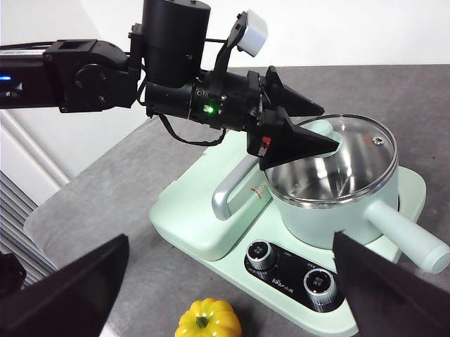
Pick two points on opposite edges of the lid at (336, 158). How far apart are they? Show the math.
Physical span ~ 15.0 cm
Edges: (266, 176), (395, 144)
Span in the image = sqrt((395 - 266)**2 + (176 - 144)**2) = 133 px
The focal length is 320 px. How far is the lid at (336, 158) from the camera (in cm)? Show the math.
Depth = focal length * physical span / span in the image = 320 * 15.0 / 133 = 36.1 cm
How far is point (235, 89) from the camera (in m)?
0.32
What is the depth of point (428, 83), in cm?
64.5
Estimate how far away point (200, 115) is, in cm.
33.1
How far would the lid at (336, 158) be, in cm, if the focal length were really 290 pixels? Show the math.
Depth = focal length * physical span / span in the image = 290 * 15.0 / 133 = 32.7 cm
